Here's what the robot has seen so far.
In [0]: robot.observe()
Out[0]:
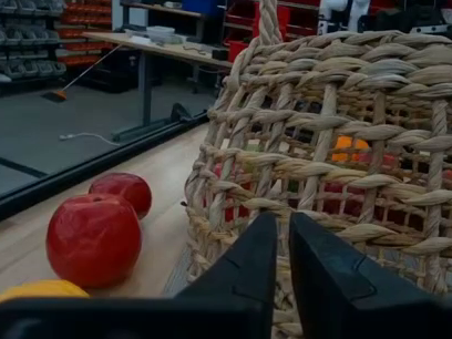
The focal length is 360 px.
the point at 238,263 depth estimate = 7 centimetres
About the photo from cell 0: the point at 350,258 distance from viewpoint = 7 centimetres
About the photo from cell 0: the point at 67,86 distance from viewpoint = 377 centimetres
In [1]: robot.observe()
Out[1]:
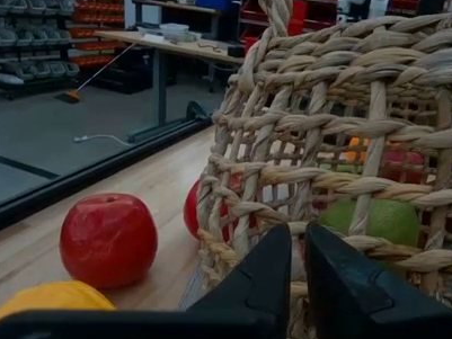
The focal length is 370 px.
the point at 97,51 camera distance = 394 centimetres
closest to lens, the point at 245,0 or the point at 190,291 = The point at 190,291
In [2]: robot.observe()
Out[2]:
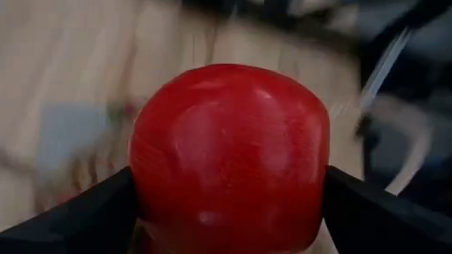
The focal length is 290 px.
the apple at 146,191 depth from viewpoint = 9 centimetres
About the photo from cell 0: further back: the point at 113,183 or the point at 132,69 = The point at 132,69
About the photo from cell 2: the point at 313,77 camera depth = 64 centimetres
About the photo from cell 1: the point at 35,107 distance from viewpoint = 323 centimetres
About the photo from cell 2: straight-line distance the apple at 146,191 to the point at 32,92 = 44 centimetres
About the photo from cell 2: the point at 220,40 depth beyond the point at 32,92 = 17 centimetres
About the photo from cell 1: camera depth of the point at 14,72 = 334 centimetres
